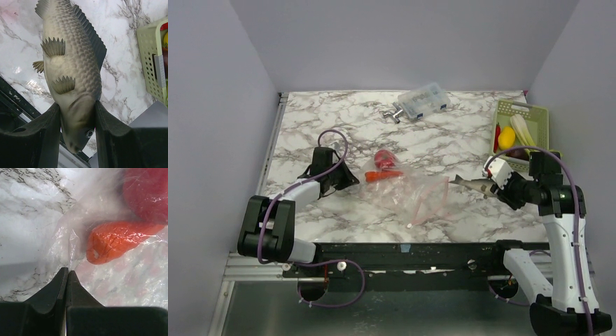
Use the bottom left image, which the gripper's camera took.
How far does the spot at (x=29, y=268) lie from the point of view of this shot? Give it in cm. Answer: 15.3 centimeters.
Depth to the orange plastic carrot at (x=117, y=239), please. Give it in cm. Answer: 16.2 centimeters.
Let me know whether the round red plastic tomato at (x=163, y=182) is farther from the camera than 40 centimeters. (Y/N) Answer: N.
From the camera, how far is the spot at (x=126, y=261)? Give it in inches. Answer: 9.1 inches.
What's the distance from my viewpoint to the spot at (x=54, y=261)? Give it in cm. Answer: 16.7 centimeters.
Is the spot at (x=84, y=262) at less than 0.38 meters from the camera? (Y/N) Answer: Y.
